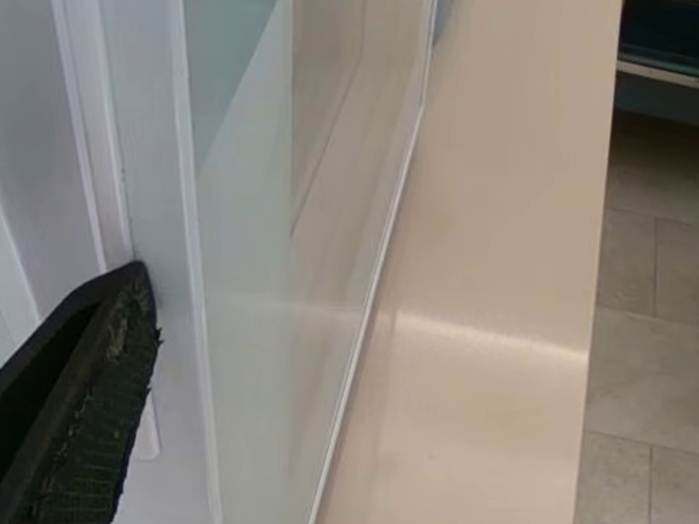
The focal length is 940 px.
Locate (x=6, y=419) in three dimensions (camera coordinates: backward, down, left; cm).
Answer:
(-10.0, 1.7, 3.6)

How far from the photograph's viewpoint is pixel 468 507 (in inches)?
14.49

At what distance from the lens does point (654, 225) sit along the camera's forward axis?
200.3 centimetres

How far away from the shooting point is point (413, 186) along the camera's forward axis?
536 mm

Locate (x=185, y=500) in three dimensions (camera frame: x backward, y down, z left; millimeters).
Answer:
(-170, 43, 29)

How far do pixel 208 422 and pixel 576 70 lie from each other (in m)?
0.557

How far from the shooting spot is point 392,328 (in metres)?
0.443

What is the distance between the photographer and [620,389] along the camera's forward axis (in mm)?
1640

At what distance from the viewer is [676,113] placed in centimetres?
205.0

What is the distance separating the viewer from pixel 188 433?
158 mm

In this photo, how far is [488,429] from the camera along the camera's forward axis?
40.0cm

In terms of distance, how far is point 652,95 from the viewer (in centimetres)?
204.4

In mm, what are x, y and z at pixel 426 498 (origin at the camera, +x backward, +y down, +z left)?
(-370, 95, -31)

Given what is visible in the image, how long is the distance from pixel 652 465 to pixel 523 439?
123.1 cm

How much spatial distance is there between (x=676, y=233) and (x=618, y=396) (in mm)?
525
